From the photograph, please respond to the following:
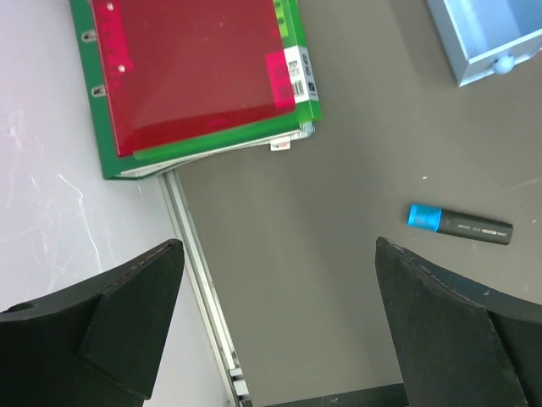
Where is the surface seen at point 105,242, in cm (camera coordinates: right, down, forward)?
(-22.1, 5.1, 42.8)

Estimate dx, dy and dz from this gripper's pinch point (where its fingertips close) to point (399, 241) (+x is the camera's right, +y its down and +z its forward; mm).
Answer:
(148, 26, 248)

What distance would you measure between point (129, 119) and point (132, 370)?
1.330 feet

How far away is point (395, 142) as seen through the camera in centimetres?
39.8

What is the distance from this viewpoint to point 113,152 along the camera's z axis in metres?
0.447

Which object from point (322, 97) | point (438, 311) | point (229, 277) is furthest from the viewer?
point (229, 277)

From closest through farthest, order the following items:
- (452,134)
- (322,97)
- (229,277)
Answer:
(452,134), (322,97), (229,277)

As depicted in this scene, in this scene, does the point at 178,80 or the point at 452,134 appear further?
the point at 178,80

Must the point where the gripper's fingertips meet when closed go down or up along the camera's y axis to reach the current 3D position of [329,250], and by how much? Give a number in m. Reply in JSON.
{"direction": "down", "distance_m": 0.041}

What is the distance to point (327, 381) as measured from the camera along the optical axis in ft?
1.409

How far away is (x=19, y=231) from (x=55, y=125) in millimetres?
149

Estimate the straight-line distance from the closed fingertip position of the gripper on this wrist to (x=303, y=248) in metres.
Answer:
0.292

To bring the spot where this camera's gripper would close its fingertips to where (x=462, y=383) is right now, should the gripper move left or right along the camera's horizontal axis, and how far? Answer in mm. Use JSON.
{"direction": "right", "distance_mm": 44}

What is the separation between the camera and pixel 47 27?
444mm

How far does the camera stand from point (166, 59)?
435mm

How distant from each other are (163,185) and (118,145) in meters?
0.124

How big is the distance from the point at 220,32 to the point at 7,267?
35.8 cm

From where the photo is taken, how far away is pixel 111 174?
0.451 meters

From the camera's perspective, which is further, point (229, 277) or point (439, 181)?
point (229, 277)

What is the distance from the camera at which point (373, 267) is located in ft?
1.338

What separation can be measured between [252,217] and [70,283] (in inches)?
9.05

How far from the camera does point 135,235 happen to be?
0.480 metres

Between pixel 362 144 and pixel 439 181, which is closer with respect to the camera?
pixel 439 181

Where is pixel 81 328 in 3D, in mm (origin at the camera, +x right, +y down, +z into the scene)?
(-44, 29, 75)

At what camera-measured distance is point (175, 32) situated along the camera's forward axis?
434 millimetres

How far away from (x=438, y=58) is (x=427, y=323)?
14.92 inches

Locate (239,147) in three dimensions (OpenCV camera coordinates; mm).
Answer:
(-48, -75, 440)
